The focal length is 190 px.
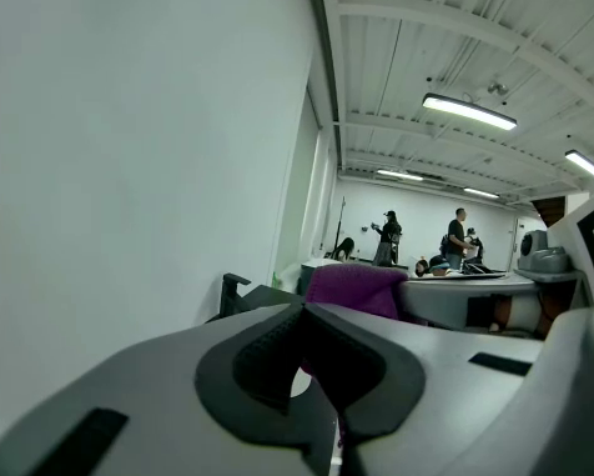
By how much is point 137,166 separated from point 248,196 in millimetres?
496

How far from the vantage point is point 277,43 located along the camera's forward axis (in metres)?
0.63

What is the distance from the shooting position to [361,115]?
2.63 m

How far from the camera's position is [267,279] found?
3.925ft

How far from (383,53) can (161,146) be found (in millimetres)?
2349

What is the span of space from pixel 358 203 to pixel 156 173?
4641 millimetres

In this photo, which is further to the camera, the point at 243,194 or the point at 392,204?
the point at 392,204

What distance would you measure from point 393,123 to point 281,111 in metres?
2.66

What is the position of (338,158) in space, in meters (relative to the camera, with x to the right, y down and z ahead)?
(0.990, -1.874, 4.109)

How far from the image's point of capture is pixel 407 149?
3.48m

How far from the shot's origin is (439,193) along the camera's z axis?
4.00 metres

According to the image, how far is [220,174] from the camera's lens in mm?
569

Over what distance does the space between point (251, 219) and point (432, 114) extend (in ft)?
10.42

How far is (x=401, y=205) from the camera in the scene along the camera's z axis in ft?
14.32

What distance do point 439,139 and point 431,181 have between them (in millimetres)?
1804

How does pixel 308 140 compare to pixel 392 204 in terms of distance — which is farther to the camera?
pixel 392 204

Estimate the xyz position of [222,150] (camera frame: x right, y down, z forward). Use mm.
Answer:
(-245, -279, 548)

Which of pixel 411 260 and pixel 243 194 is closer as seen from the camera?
pixel 243 194

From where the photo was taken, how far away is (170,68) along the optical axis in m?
0.28

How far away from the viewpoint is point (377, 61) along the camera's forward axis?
1.47 meters

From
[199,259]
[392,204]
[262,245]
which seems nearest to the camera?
[199,259]

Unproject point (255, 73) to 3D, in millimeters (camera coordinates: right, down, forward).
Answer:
(-172, -645, 570)

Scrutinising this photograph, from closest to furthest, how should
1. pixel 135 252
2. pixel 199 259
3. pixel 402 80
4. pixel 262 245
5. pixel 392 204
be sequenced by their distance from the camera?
pixel 135 252 < pixel 199 259 < pixel 262 245 < pixel 402 80 < pixel 392 204
